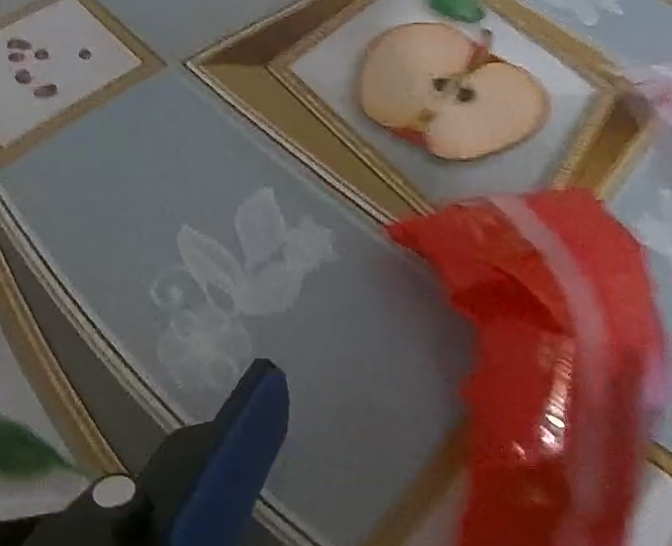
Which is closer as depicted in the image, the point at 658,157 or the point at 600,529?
the point at 600,529

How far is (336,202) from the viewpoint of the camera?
172 millimetres

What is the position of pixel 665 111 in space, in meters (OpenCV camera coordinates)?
(0.129, -0.064, 0.210)

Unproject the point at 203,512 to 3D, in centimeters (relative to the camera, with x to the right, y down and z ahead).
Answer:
(-2.0, 3.3, 7.9)

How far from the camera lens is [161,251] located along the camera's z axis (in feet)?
0.519

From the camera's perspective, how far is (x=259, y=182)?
0.173 metres

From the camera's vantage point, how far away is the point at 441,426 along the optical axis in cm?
14.0

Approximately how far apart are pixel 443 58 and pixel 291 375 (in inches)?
5.14

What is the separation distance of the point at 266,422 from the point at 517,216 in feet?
0.265

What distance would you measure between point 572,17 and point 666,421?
182mm

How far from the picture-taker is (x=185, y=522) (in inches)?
2.94

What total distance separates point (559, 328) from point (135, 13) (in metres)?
0.186

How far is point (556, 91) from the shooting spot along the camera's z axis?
20.8cm

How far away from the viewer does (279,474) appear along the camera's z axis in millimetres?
132

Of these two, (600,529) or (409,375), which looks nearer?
(600,529)

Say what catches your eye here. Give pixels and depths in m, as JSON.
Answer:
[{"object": "counter", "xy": [101, 184], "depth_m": 0.167}]

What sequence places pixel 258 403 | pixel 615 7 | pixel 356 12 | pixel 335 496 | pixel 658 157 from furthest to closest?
1. pixel 615 7
2. pixel 356 12
3. pixel 658 157
4. pixel 335 496
5. pixel 258 403

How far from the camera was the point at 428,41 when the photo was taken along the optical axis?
21.5 cm
